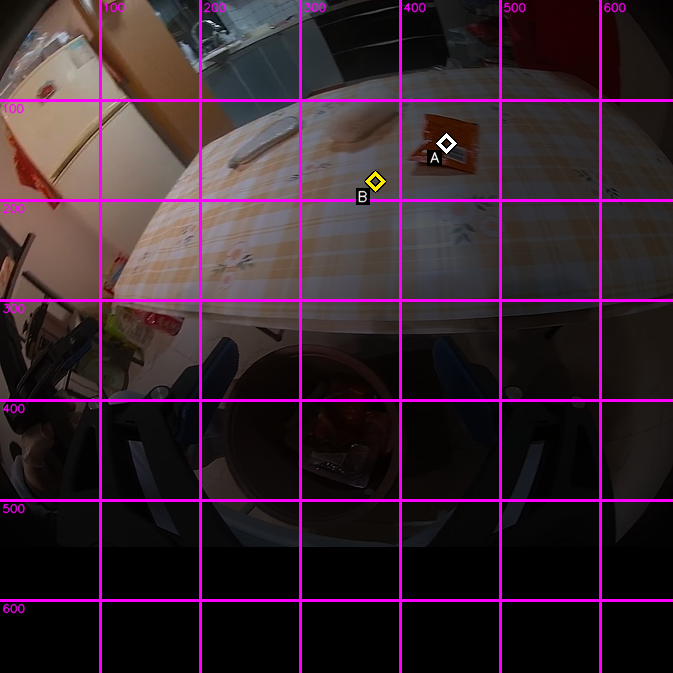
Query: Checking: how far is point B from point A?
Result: about 10.3 cm
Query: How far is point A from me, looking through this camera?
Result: about 26.7 cm
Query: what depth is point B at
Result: about 29.1 cm
